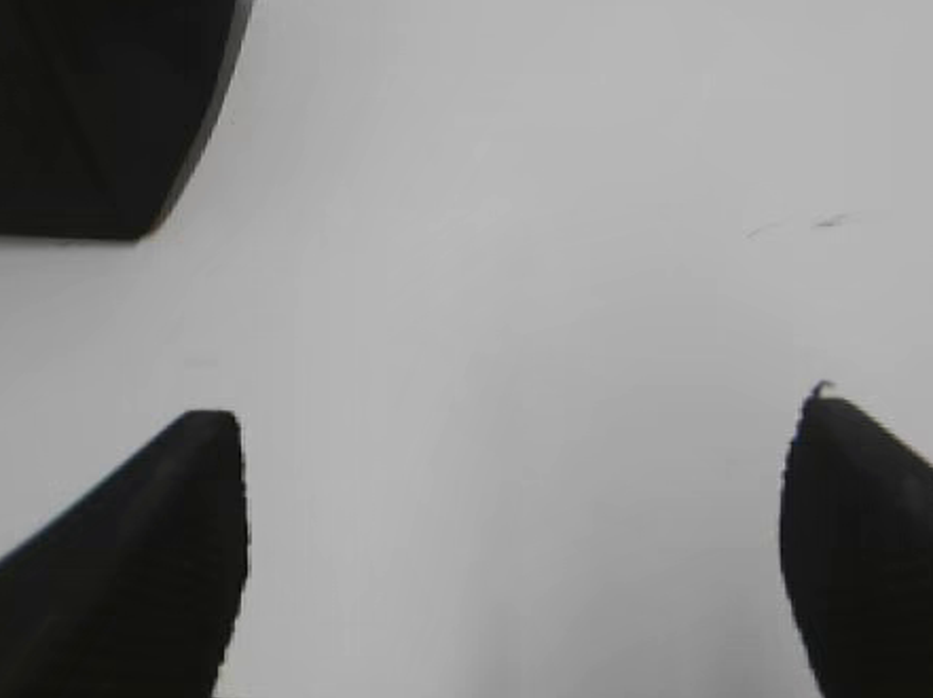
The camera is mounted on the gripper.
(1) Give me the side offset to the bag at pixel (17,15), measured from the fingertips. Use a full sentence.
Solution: Compared with the fingertips, the bag at pixel (17,15) sits off to the side by 14.6 centimeters left.
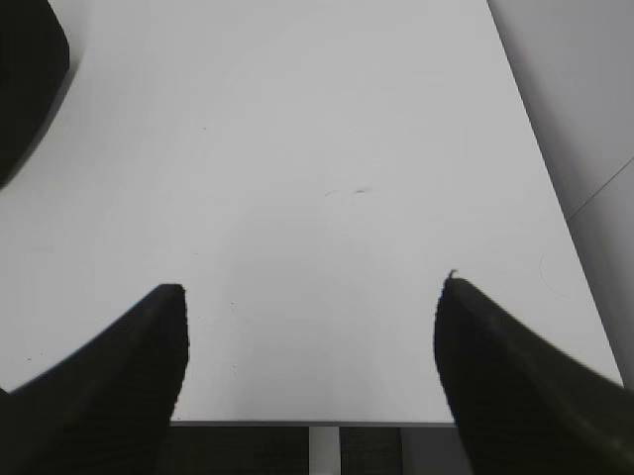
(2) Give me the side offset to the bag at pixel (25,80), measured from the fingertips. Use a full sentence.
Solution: Compared with the fingertips, the bag at pixel (25,80) sits off to the side by 19.4 centimeters left.
